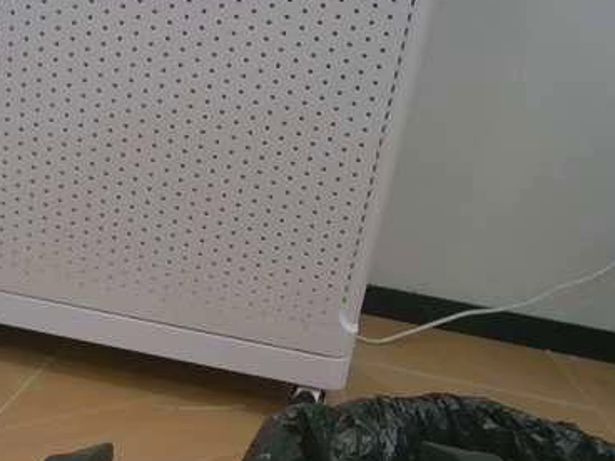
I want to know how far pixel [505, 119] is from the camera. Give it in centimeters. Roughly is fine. 119
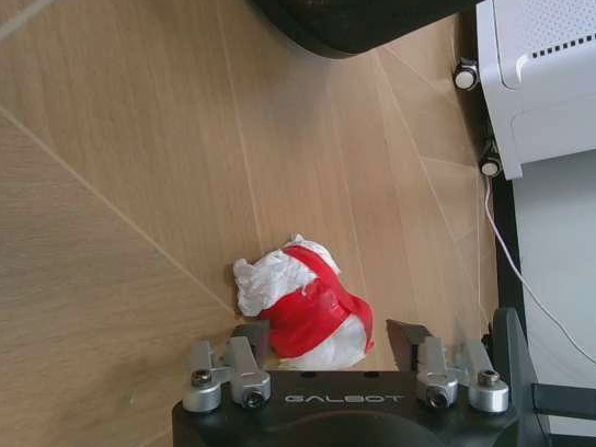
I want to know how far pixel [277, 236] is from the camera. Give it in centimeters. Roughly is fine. 29
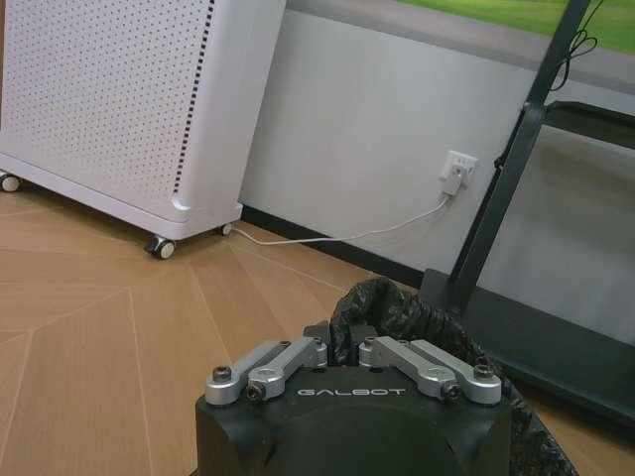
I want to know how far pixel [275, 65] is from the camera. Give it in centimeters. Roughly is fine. 122
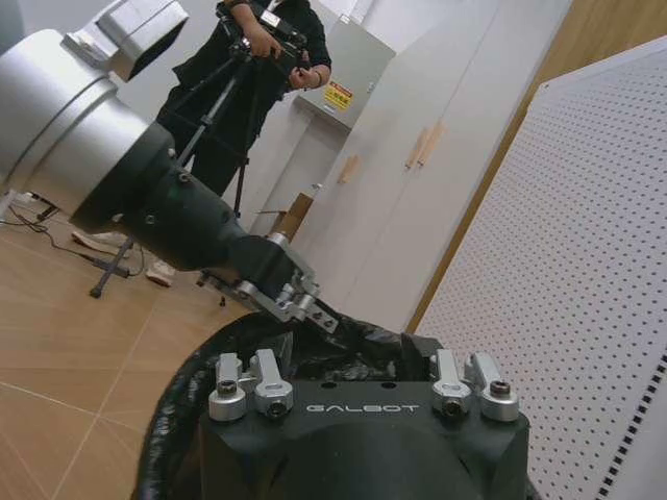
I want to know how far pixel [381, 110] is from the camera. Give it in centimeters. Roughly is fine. 216
